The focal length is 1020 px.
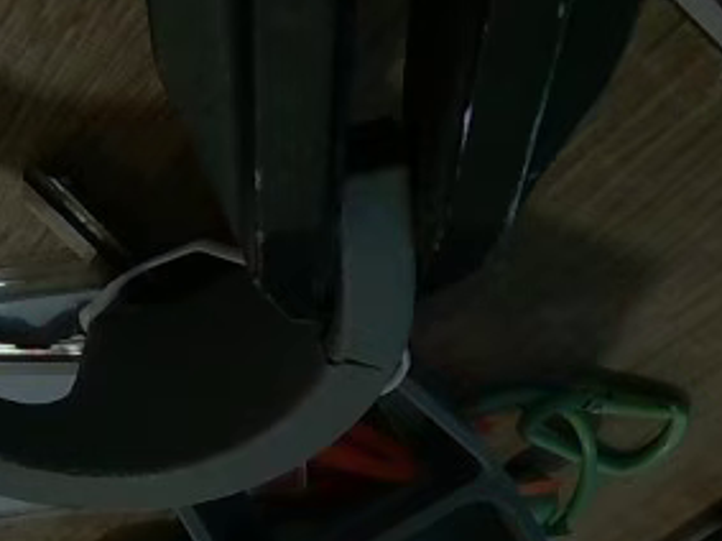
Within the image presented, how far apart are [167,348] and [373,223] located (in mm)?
56

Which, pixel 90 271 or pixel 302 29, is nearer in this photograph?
pixel 302 29

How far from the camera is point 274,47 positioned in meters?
0.071

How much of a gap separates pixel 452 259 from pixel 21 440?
0.190ft

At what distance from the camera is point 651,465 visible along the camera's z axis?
0.707 ft

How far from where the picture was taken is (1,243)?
0.461ft

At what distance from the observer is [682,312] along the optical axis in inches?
7.30

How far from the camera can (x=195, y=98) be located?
78mm

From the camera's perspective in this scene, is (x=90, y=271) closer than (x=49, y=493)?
No

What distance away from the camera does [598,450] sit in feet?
0.679

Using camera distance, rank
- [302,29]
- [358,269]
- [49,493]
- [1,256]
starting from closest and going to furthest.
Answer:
[302,29], [358,269], [49,493], [1,256]

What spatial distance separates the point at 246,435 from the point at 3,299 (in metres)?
0.055

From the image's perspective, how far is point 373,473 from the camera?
16.1 centimetres

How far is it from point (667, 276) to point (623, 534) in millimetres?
91

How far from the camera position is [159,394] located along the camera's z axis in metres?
0.127

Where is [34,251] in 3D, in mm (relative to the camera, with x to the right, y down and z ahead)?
(-46, -3, 143)

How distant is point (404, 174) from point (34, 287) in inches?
3.03

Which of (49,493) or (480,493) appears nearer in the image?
(49,493)

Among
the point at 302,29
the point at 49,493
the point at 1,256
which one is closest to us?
the point at 302,29

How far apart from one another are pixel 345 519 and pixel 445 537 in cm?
1.8

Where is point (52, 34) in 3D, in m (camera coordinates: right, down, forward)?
(-0.036, -0.027, 0.122)

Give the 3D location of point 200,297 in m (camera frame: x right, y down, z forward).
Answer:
(-0.023, 0.004, 0.145)

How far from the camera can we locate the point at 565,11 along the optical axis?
7.3 centimetres
